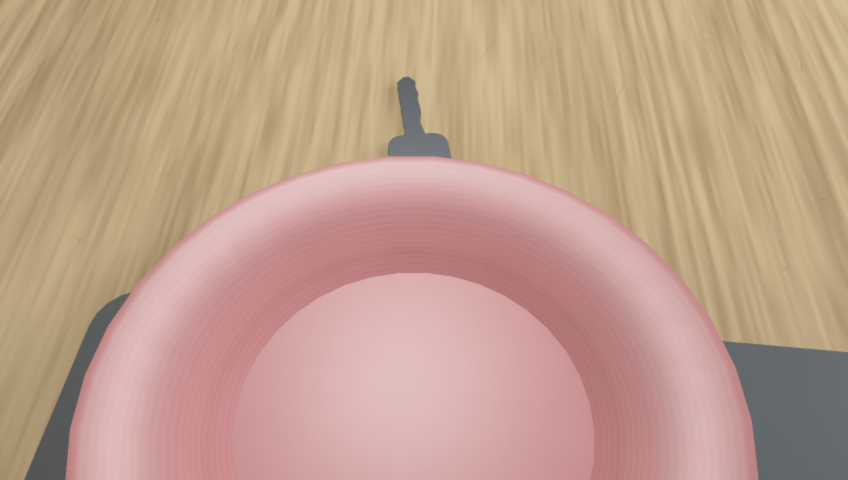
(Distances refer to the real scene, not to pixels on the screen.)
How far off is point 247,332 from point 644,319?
11.5 cm

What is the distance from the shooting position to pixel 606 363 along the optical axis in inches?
8.59

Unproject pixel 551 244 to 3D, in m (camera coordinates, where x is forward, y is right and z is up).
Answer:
(0.238, 0.040, -0.001)

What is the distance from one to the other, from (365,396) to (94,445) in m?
0.070

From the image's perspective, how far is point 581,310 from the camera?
0.228 metres

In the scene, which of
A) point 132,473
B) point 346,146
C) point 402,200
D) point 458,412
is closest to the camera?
point 132,473

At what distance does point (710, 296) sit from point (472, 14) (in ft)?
0.528

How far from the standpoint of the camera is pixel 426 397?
0.704ft

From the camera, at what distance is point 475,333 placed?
0.746 ft

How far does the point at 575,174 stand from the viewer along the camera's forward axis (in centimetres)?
27.5

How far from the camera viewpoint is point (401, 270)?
9.47 inches

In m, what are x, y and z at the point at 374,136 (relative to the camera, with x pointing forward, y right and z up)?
(0.285, -0.018, 0.038)

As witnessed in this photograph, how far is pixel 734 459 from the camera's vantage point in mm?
192

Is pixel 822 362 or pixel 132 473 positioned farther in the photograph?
pixel 822 362

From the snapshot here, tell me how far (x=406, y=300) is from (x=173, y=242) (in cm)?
8.1

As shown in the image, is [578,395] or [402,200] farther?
[402,200]

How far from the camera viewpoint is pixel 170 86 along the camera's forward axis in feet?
0.983

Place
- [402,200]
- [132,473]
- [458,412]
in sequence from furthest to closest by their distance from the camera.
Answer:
[402,200] > [458,412] > [132,473]

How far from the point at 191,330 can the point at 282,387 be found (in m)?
0.031

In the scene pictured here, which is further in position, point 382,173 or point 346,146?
point 346,146

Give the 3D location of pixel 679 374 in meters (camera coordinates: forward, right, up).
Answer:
(0.210, 0.070, -0.037)

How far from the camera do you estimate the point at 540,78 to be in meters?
0.307
